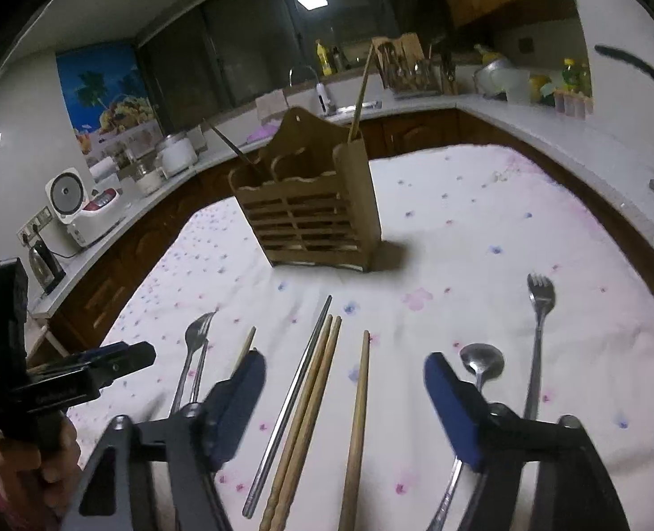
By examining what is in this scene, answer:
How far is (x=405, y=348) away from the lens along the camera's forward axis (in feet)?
0.678

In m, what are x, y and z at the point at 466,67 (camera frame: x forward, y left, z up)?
(1.190, -0.819, 1.234)

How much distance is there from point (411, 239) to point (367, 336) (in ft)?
0.478

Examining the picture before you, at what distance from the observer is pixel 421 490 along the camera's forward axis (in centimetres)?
11.6

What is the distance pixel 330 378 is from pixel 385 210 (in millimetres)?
268

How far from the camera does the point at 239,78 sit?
1650mm

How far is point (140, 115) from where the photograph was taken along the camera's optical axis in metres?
1.618

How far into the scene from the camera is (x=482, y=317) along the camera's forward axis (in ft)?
0.666

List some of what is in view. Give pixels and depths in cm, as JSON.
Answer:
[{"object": "spoon", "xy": [481, 364], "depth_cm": 17.0}, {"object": "wooden holder", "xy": [310, 209], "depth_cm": 27.9}]

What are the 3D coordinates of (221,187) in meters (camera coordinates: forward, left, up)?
(1.449, 0.606, 0.453)

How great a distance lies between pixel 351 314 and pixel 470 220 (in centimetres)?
20.0

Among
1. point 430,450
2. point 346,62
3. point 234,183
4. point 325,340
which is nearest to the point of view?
point 430,450

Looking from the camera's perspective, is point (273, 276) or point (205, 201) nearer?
point (273, 276)

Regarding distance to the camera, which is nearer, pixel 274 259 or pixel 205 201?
pixel 274 259

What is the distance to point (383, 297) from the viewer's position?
260 millimetres

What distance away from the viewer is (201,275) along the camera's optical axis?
0.409 m

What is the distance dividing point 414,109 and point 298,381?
3.996 ft

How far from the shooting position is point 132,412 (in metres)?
0.221
